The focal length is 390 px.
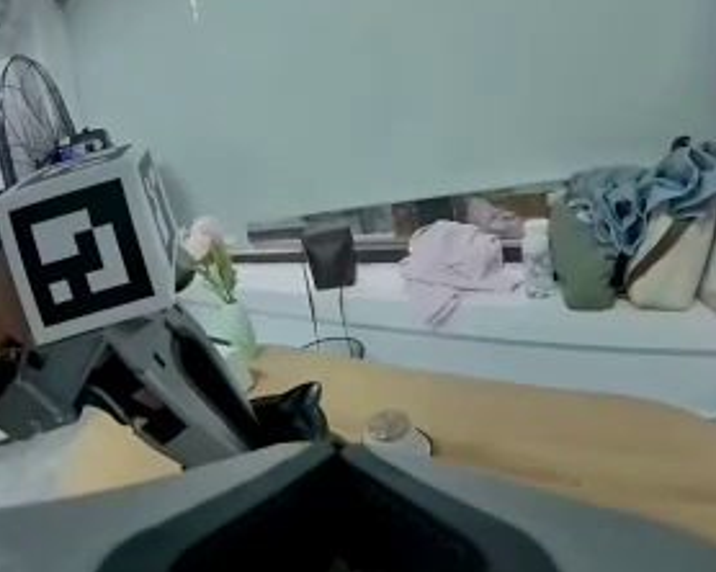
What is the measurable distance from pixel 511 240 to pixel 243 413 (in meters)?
0.84

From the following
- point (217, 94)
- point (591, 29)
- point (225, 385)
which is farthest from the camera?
point (217, 94)

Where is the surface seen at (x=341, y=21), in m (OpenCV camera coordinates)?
(-0.046, -0.799, 1.028)

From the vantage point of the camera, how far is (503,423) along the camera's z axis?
0.48 meters

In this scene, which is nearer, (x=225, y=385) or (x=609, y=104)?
(x=225, y=385)

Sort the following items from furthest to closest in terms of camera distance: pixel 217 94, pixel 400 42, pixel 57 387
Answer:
pixel 217 94
pixel 400 42
pixel 57 387

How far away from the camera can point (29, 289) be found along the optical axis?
14.4 cm

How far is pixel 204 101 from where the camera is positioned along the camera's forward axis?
1475 mm

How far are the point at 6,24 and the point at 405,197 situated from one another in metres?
3.42

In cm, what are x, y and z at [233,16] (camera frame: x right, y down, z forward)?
(-47.1, -101.5, 123.4)

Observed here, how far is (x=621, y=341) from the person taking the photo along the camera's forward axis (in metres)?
0.69

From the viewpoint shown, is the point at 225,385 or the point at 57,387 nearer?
the point at 57,387

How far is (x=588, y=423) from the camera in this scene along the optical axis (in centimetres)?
43.1

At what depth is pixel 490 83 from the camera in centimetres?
88.6

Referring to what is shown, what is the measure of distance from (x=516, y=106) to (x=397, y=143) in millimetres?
352

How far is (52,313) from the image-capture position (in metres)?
0.15

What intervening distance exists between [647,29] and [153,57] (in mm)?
1974

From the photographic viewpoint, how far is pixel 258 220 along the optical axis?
1.53 m

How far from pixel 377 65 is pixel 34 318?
1115mm

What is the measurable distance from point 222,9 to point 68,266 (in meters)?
1.58

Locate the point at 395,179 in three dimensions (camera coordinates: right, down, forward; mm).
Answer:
(113, -320, 1136)

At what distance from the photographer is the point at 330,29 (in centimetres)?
105.5

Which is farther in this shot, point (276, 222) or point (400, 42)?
point (276, 222)
